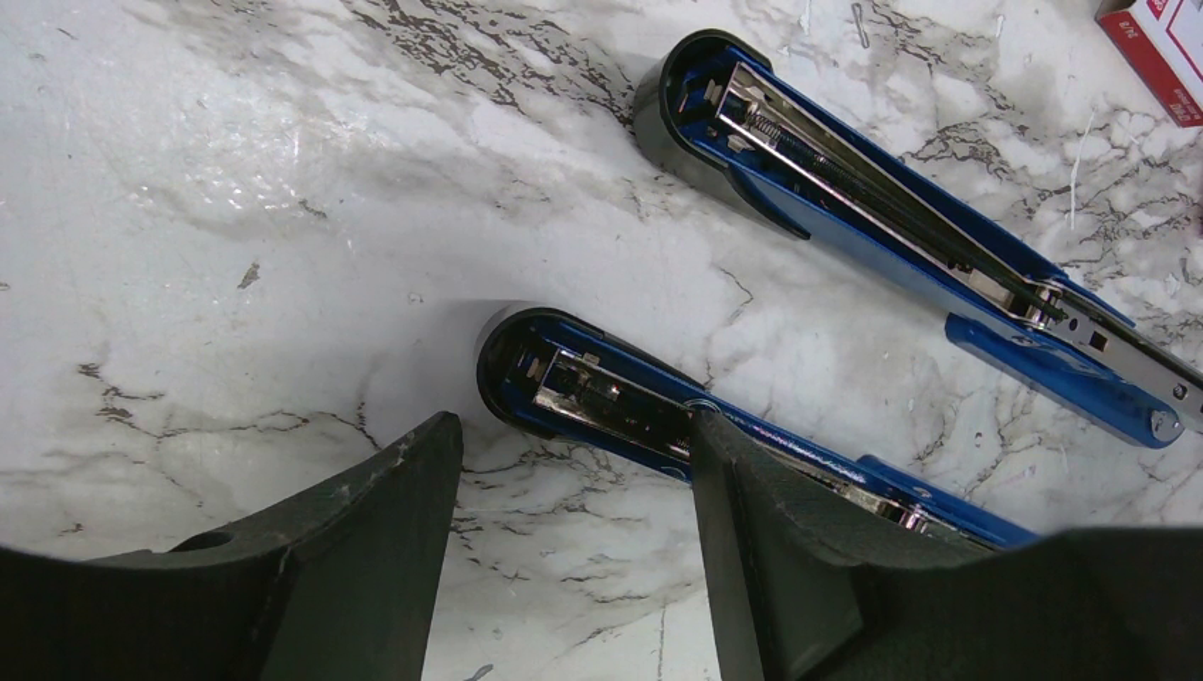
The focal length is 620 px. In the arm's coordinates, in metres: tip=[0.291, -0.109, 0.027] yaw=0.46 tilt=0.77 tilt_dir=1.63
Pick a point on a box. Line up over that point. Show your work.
Box: pixel (1171, 67)
Going straight down, the gripper lands at: (577, 424)
Error right in the image ~ 0.218 m
Error up in the image ~ 0.104 m
Image right, in the arm's axes = (cos(yaw), sin(yaw)) = (cos(0.46), sin(0.46)) = (0.896, 0.444)
Image up, in the arm's axes = (-sin(yaw), cos(yaw)) = (-0.444, 0.896)
Move = error right * image right + error up * image up = 0.218 * (0.896, 0.444) + 0.104 * (-0.444, 0.896) = (0.149, 0.190) m
New position = tip + move = (0.291, -0.109) + (0.149, 0.190) = (0.440, 0.081) m
Length of the move = sqrt(0.149**2 + 0.190**2) = 0.241 m
Lined up before moving (within 0.02 m)? 0.241 >= 0.02, so no
